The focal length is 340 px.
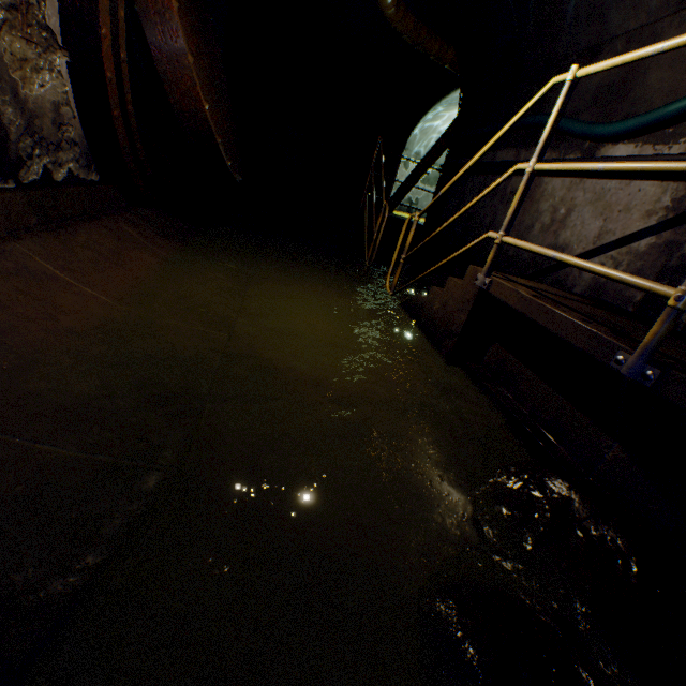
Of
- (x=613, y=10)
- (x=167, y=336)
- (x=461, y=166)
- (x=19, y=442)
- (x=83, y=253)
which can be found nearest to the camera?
(x=19, y=442)

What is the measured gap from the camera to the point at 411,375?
2953 mm

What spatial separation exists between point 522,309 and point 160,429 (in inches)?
82.2

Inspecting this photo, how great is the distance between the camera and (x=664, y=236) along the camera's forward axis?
270 cm

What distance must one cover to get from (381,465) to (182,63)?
336 centimetres

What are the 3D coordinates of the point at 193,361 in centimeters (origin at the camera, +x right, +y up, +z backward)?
(-89, -11, -204)

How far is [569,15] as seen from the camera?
3.80 metres

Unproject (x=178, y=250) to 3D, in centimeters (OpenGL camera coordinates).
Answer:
(-174, 98, -362)

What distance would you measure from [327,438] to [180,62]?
3.12 m

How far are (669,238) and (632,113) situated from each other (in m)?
1.35

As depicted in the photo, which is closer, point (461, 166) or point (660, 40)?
point (660, 40)

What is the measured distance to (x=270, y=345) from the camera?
2.76 m

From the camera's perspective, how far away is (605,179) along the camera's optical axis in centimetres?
329

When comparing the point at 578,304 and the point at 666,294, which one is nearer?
the point at 666,294

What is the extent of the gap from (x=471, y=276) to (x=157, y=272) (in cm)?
261

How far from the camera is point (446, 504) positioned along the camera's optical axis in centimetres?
174

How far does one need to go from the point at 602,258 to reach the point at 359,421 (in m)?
2.82

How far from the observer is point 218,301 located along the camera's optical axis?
292 cm

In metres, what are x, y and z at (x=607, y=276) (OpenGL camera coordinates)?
(1.23, 0.31, -1.60)

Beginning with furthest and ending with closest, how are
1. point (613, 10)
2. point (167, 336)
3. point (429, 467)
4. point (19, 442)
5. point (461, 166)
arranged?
point (461, 166), point (613, 10), point (167, 336), point (429, 467), point (19, 442)

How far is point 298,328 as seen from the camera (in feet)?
10.5

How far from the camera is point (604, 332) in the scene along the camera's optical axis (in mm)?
1645

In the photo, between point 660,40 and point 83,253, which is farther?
point 660,40
